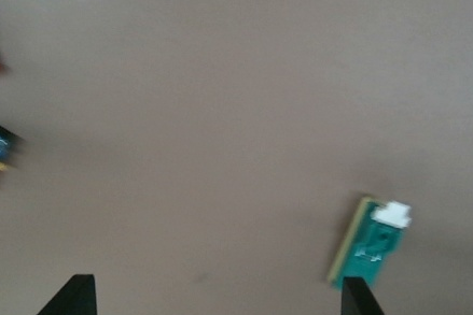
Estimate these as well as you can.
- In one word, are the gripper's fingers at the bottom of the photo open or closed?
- Open
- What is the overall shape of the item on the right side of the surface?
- It is elongated and roughly rectangular.
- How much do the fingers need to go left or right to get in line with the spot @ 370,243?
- 16.0 centimeters right
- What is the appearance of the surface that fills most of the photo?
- The surface is a plain greyish-brown with a few faint smudges.
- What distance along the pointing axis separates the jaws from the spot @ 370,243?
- 33.0 centimeters
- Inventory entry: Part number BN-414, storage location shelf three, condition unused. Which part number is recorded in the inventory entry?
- BN-414
